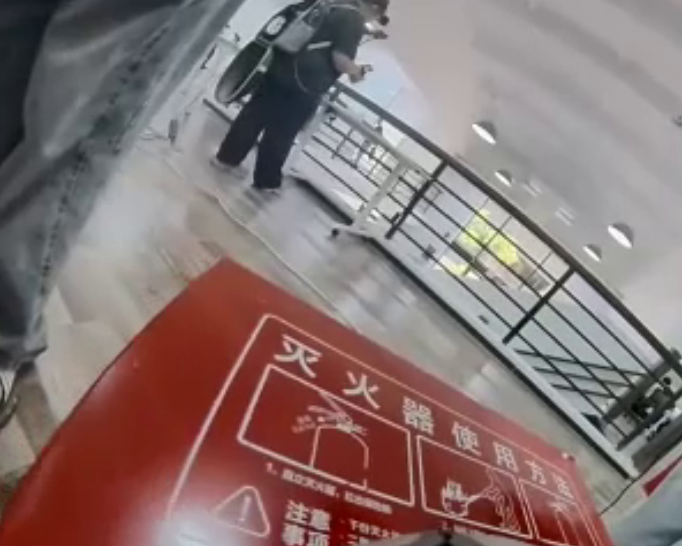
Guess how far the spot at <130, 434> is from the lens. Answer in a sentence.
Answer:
The z-distance from the camera to the spot at <130, 434> is 0.10 m.
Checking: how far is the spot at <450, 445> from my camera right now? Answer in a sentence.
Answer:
The distance between the lens and the spot at <450, 445> is 0.18 m.
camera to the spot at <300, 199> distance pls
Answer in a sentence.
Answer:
The spot at <300, 199> has a depth from the camera of 3.00 m.
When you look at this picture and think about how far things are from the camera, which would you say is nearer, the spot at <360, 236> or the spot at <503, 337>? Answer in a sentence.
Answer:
In the depth comparison of the spot at <360, 236> and the spot at <503, 337>, the closer one is the spot at <503, 337>.
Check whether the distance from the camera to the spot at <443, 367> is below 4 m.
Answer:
yep
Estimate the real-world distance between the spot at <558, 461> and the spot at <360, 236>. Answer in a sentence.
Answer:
As the crow flies, the spot at <558, 461> to the spot at <360, 236> is 2.91 m.
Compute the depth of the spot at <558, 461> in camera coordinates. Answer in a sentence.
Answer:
The spot at <558, 461> sits 0.23 m from the camera.
